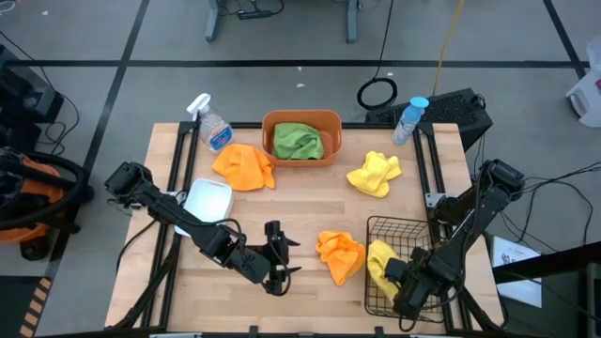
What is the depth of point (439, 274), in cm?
62.9
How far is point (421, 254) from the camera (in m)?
0.816
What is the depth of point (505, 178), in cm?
66.0
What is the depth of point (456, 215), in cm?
87.6
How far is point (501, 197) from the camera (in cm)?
61.4
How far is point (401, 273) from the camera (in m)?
0.767
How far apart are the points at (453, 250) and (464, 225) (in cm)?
5.7
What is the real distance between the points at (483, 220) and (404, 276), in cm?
24.6
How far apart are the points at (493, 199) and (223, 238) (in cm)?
58.5
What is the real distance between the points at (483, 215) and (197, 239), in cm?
61.0
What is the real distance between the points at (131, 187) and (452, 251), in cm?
71.7
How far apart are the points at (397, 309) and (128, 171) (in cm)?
72.4
